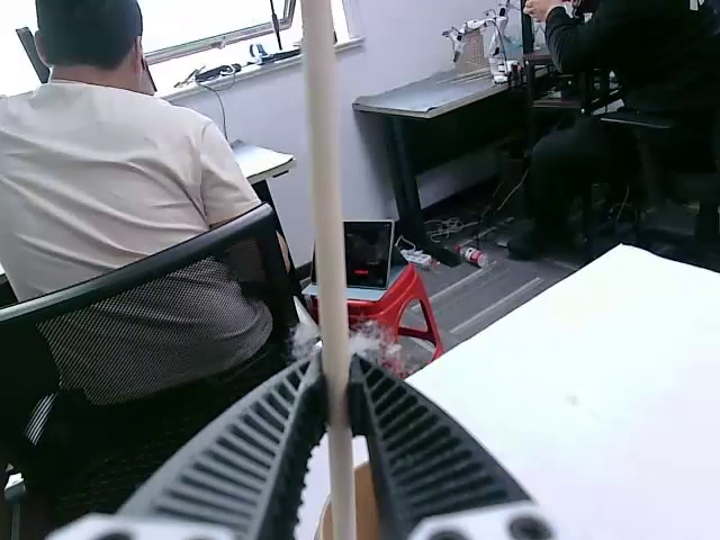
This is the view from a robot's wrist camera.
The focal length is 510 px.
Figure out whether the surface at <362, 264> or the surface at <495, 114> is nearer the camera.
surface at <362, 264>
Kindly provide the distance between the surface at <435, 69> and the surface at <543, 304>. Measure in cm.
210
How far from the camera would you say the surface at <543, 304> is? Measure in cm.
67
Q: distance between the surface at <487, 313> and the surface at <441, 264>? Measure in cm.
47
